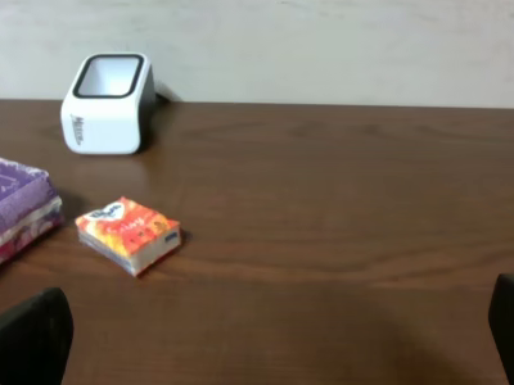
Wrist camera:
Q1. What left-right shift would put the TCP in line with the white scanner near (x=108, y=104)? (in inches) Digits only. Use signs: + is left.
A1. +7.0

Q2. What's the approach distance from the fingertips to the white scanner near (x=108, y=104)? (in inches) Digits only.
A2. 14.3

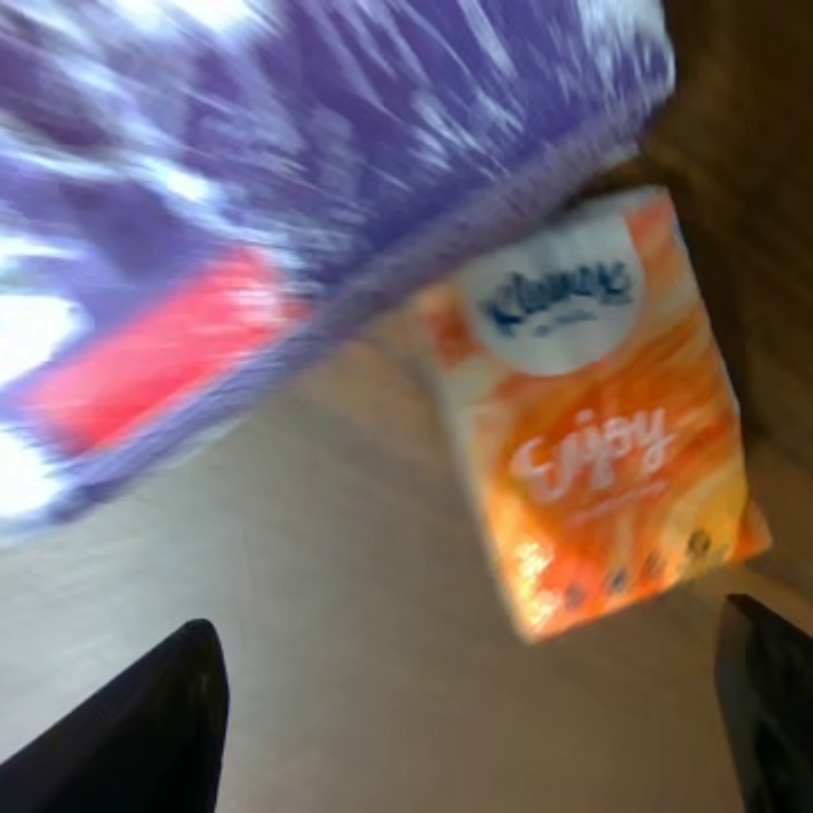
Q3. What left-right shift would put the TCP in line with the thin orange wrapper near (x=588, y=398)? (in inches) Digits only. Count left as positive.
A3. -1.1

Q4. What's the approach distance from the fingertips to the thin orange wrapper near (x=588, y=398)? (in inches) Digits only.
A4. 2.6

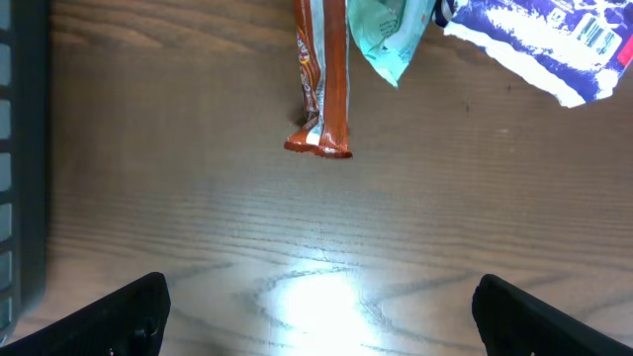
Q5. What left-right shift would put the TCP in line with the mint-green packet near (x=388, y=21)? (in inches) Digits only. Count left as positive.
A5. -1.9

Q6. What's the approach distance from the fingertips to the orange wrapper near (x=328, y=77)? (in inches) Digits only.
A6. 6.1

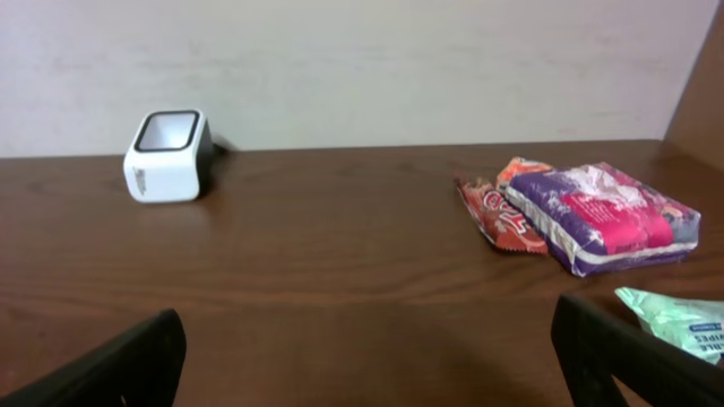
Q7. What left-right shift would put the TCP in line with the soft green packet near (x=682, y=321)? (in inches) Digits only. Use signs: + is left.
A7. -8.8

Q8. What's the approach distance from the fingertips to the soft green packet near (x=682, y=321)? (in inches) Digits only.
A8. 4.9

